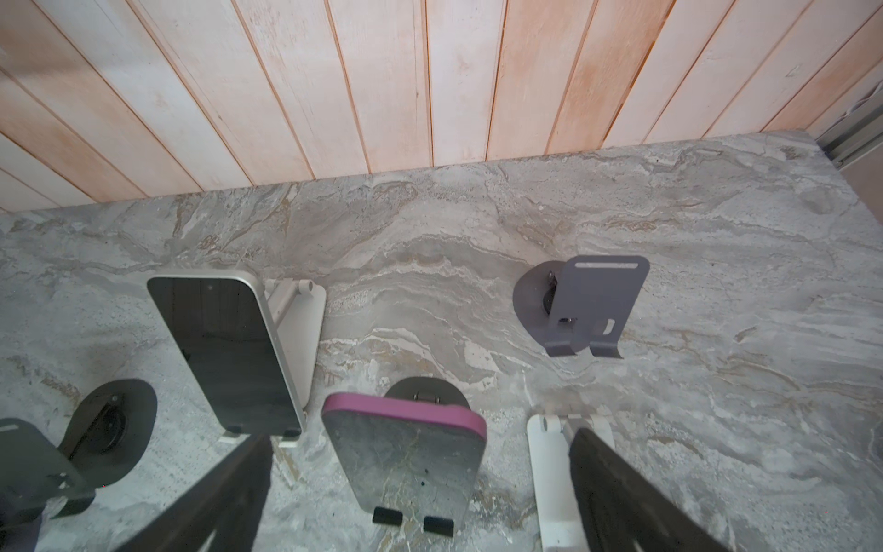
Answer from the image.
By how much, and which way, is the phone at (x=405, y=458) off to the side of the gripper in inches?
0.2 inches left
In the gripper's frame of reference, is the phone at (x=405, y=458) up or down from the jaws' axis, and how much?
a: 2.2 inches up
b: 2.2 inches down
b
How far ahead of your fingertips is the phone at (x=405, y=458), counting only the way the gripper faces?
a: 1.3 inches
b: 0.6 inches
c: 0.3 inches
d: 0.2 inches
a
